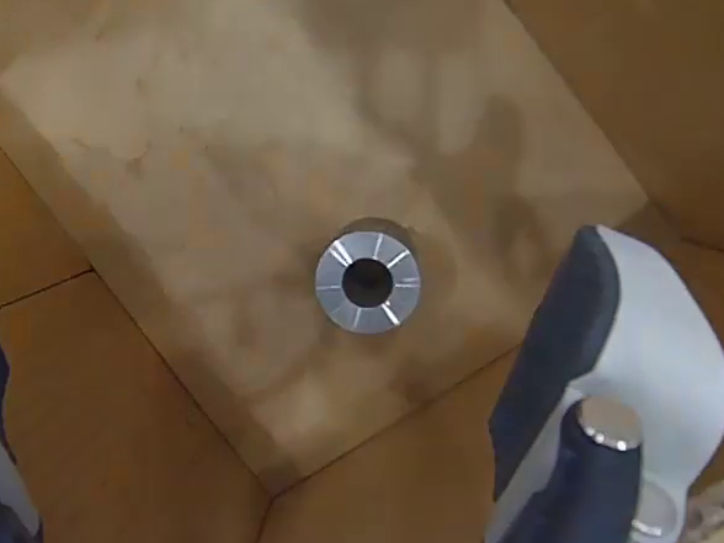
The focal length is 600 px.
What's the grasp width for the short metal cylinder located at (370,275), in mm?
I'd put it at 38 mm.
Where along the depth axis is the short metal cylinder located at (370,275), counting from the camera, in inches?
About 8.7 in from the camera.
